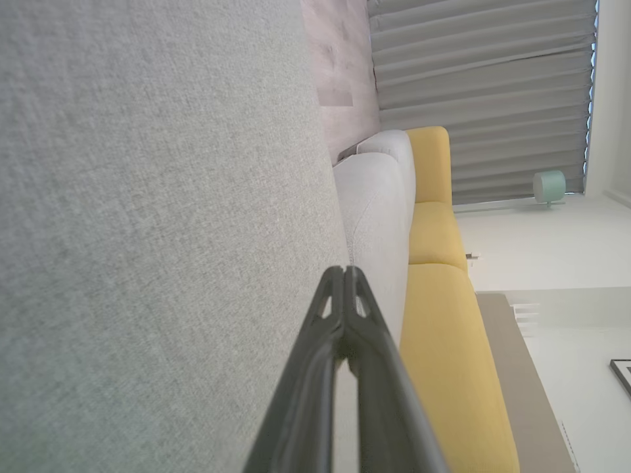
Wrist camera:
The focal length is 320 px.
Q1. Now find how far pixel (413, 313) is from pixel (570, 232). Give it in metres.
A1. 2.00 metres.

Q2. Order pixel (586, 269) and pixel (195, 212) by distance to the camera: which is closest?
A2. Pixel (195, 212).

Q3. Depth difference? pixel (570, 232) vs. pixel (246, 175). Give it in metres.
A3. 2.21 metres.

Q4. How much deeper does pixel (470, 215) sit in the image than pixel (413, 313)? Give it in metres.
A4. 1.90 metres.

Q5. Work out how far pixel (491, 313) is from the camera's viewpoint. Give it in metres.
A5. 1.67 metres.

